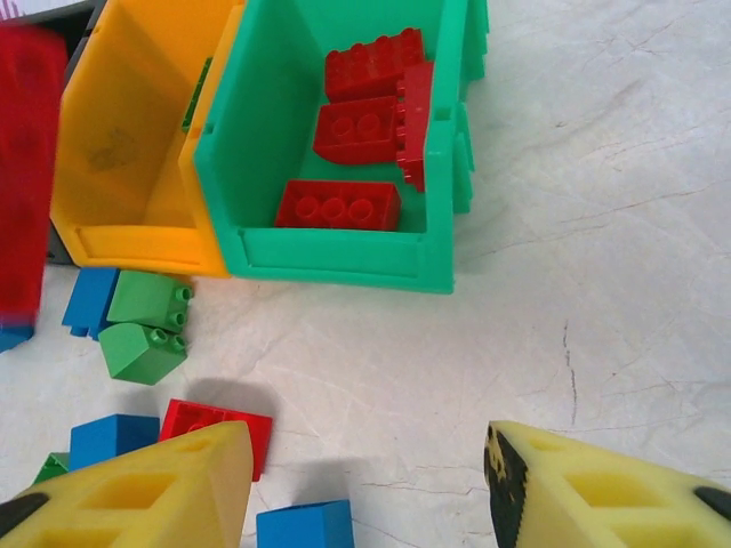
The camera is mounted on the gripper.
1. If a tool sweeps the studded blue brick located at (87, 308) leftward in the camera image, does the studded blue brick located at (87, 308) get closer to the blue lego located at (323, 524)?
A. no B. yes
A. no
2. To avoid crossing, the arm entering from the image's right edge should take which object, the studded blue brick located at (87, 308) or the red lego located at (367, 71)?
A. the studded blue brick B. the red lego
B. the red lego
3. If you cut the picture in two and binned the half without the part of the orange-yellow bin located at (128, 210), which half, left or right, did you bin?
A. left B. right
B. right
4. If a printer prints this photo starting from its bottom edge, which of the red lego located at (367, 71) or the blue lego located at (323, 524) gets printed first?
A. the blue lego B. the red lego
A. the blue lego
